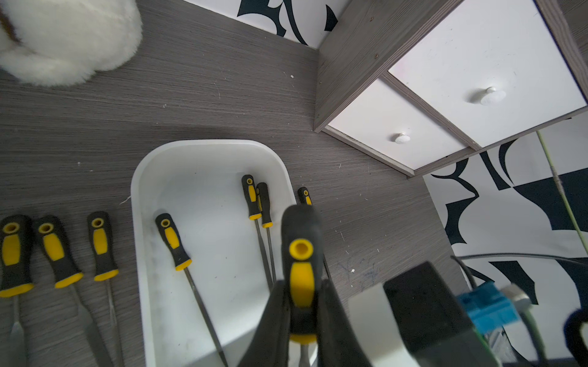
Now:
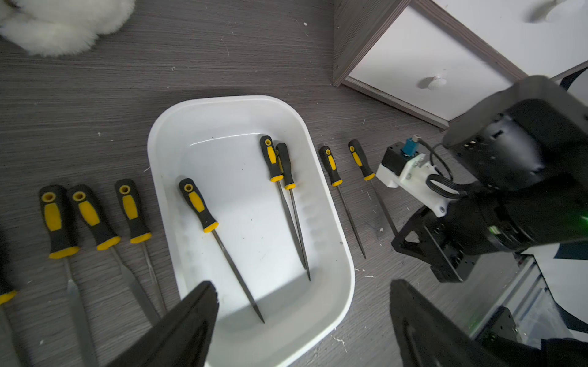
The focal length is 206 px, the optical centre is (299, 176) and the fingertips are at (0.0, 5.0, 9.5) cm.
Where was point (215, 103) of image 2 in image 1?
[203, 144]
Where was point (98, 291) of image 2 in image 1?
[46, 335]
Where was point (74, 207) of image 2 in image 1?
[38, 240]
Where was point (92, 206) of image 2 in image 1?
[58, 239]
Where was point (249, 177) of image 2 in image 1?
[228, 214]
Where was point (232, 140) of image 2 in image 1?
[215, 176]
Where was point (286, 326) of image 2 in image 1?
out of view
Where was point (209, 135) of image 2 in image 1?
[193, 171]
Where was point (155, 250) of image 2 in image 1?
[120, 288]
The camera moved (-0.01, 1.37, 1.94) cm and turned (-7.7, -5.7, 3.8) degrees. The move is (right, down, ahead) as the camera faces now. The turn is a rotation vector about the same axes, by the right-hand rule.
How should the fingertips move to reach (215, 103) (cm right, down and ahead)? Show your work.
In image 1: (203, 144)
Lens distortion: small, but non-square pixels can throw off triangulation
Estimated depth: about 21.3 cm
Right of the camera: about -8.7 cm
Down from the camera: about -7.2 cm
From the fingertips = (right, down, depth) - fingertips = (-8.7, -7.2, 21.3) - (0.0, 5.0, 9.5) = (-8.7, -12.2, 11.8) cm
Would closing now pinch that exact spot? no
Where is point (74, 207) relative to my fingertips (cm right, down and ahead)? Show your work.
In image 1: (38, 240)
Lens distortion: small
Corrected for the turn = (38, 240) rotated by (7.7, 5.7, -3.8) degrees = (96, 220)
Disparity in x = 96 - 74 = 22 px
Pixels from centre = 96 - 299 = -203 px
Depth = (focal length * move right - pixels from centre * move ahead) / disparity = (206 * (-0.01) - (-203) * 1.94) / 22 = (-2.06 - (-393.82)) / 22 = 391.76 / 22 = 17.8 cm
Right of the camera: about -19.5 cm
Down from the camera: about 2.5 cm
From the fingertips = (right, down, depth) - fingertips = (-19.5, 2.5, 17.8) - (0.0, 5.0, 9.5) = (-19.5, -2.5, 8.3) cm
Would closing now pinch that exact spot? no
